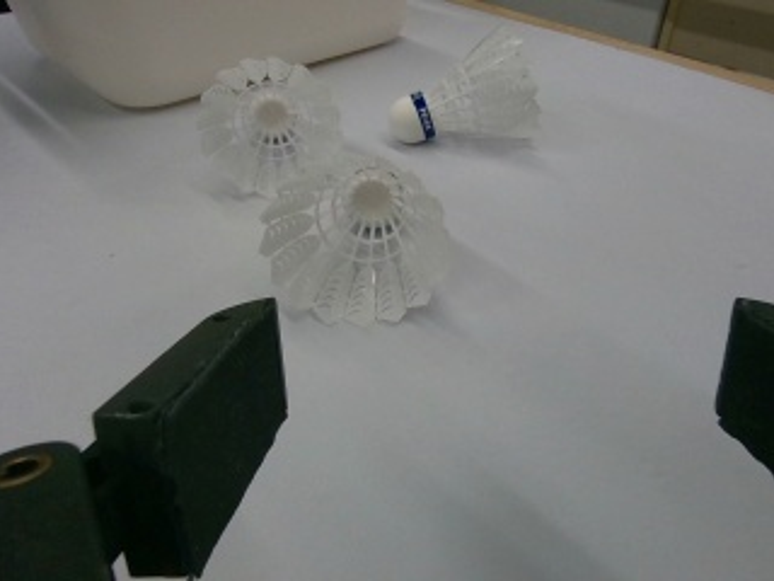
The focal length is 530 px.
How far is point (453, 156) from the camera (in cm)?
29.3
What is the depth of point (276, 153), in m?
0.26
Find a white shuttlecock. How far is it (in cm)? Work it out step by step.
Location: (272, 114)
Edges: (207, 154), (325, 87)
Span in pixels = √((325 - 207)² + (154 - 87)²) = 136 px
Physical span ≈ 6.4 cm
Depth = focal length · physical span / span in pixels = 530 · 6.4 / 136 = 24.9 cm
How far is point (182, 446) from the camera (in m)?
0.07
